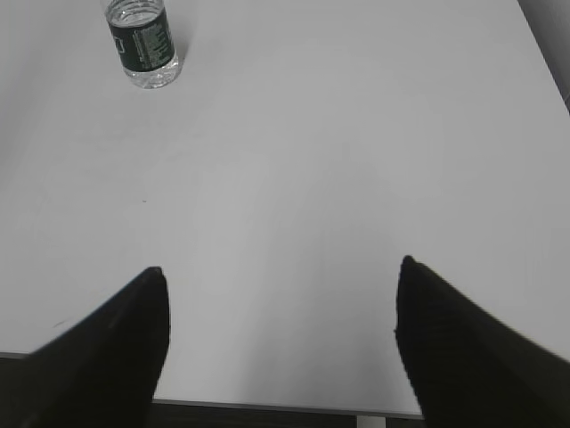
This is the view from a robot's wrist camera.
How far sideways must you move the gripper to be aligned with the bottle?
Options: right by 5.0 in | left by 5.0 in
Answer: left by 5.0 in
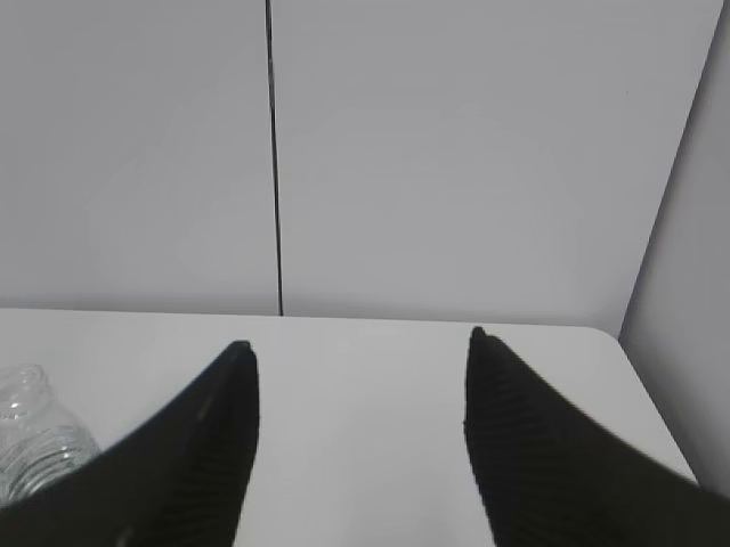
How far sideways must you move the gripper to be aligned with the bottle?
Options: right by 8.2 in | left by 8.2 in
Answer: left by 8.2 in
